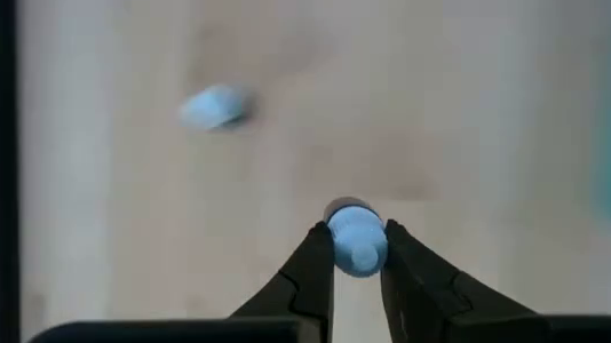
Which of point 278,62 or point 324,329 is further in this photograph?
point 278,62

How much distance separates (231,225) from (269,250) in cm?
2.6

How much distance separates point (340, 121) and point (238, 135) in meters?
0.058

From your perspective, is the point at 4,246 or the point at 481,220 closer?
the point at 481,220

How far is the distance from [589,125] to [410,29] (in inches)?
4.07

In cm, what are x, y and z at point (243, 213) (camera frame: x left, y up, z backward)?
(3.6, -2.4, -21.3)

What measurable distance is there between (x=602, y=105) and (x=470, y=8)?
0.269 ft

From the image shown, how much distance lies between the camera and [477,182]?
192mm

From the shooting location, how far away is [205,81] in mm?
214

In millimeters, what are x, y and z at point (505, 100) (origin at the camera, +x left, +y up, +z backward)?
(-103, 37, -187)

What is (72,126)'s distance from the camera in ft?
0.751

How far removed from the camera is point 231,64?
210 millimetres

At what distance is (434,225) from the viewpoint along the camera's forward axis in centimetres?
19.6

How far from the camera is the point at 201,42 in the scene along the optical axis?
21.3 centimetres

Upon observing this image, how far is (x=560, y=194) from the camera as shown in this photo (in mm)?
185

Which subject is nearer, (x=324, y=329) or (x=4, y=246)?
(x=324, y=329)

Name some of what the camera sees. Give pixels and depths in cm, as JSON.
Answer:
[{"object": "small bottle", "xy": [355, 240], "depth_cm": 9.2}]

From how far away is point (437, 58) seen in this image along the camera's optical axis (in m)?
0.191
